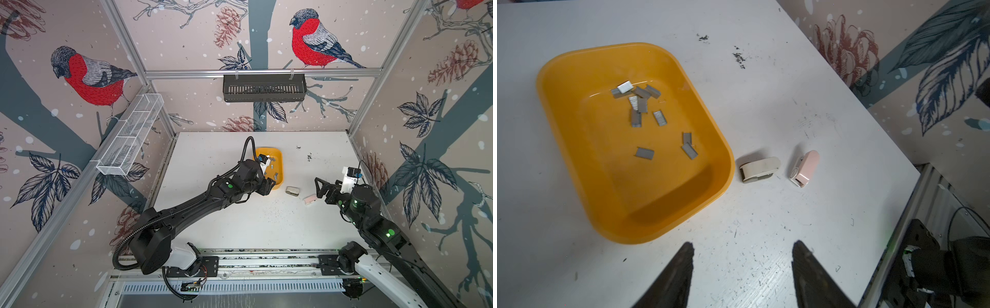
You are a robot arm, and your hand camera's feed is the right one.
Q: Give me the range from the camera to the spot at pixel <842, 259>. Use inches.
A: 11.9
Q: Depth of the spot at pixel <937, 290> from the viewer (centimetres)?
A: 29.3
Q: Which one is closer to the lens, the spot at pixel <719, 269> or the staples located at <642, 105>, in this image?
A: spot at pixel <719, 269>
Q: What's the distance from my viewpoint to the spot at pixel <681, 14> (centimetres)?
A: 40.5
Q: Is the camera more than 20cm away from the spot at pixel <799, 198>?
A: yes
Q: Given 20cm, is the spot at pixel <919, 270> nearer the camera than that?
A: no
